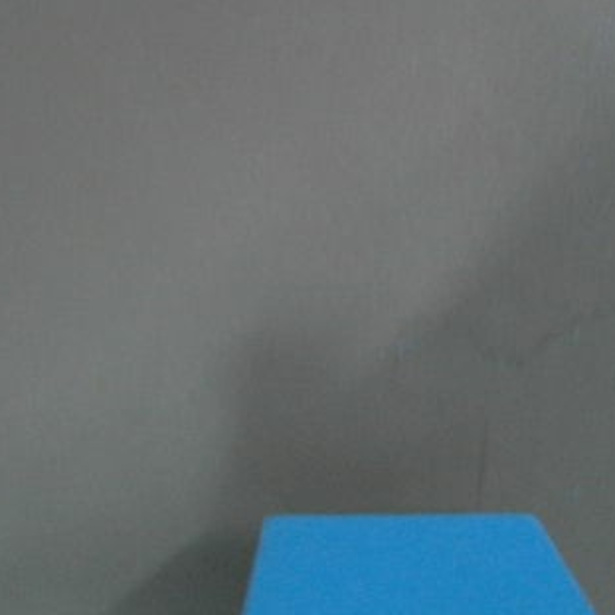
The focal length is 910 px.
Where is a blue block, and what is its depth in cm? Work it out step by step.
Location: (362, 604)
Edge pixels: (246, 604), (588, 604)
Size in the image = 588 − 246 = 342 px
Physical size ≈ 4.5 cm
Distance from the camera = focal length × physical size ÷ size in the image = 910 × 4.5 ÷ 342 = 12.0 cm
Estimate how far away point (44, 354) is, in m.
0.193
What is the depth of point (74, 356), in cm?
19.3
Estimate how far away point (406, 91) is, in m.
0.190
